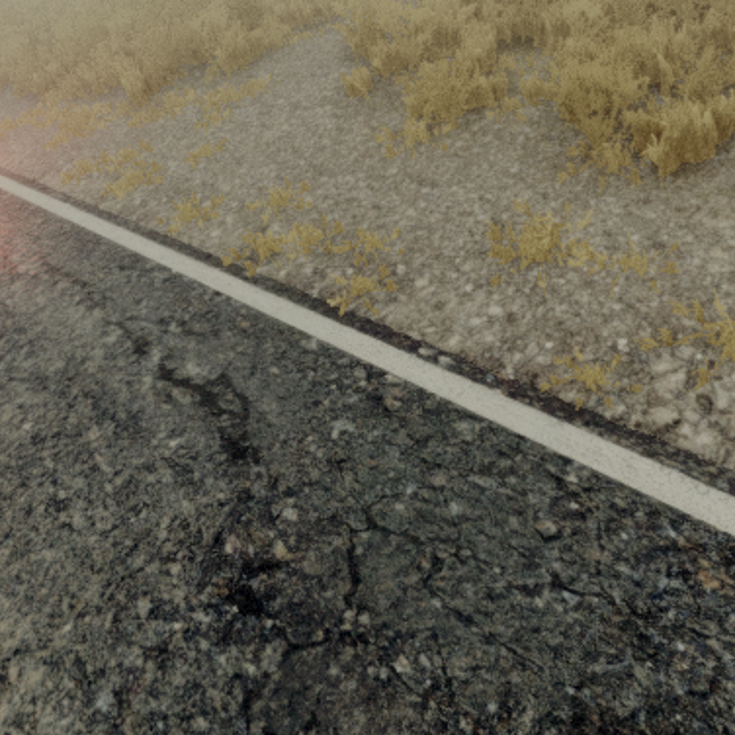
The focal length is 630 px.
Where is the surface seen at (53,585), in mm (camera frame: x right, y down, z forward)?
(-1605, 1085, 3249)

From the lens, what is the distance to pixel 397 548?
9.67ft

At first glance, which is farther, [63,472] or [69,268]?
[69,268]

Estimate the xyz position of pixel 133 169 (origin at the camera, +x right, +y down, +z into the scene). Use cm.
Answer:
(-259, -220, 647)

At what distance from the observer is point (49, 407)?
411 cm

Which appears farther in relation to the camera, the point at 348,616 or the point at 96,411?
the point at 96,411

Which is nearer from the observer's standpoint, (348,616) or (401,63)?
(348,616)

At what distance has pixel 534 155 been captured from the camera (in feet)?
15.4

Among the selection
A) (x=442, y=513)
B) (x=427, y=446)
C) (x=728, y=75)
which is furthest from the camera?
(x=728, y=75)

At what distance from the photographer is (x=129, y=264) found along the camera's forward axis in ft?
16.4

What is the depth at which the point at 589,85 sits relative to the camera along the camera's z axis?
4057 mm

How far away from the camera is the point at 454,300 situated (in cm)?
400

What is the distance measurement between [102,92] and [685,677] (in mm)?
9174

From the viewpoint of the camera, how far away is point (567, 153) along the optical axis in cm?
456

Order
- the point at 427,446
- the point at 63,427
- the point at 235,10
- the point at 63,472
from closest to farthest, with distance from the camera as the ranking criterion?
the point at 427,446, the point at 63,472, the point at 63,427, the point at 235,10

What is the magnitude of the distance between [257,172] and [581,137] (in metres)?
2.85

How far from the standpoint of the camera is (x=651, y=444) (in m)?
3.05

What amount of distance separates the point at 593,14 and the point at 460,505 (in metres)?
4.43

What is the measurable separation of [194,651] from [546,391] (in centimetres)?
208

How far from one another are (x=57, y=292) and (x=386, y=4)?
14.7 ft

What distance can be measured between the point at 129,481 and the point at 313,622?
138 centimetres

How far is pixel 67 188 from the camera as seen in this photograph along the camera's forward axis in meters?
6.55

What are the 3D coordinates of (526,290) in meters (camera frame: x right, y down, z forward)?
(0.96, -0.50, 3.92)
